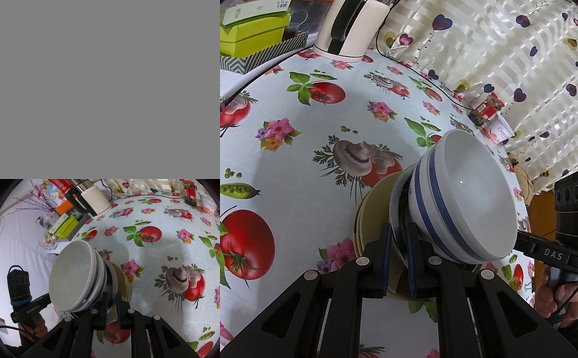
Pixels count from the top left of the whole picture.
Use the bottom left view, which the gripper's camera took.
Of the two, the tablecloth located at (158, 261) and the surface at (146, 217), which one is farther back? the surface at (146, 217)
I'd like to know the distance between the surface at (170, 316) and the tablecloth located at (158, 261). 0.115 m
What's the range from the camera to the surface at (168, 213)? 0.184 m
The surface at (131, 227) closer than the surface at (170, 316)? no
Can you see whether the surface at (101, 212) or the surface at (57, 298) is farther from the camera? the surface at (101, 212)
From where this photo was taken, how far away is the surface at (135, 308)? 0.151 m
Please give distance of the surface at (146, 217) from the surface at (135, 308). 0.274 m
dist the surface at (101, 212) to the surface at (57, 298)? 0.443 m
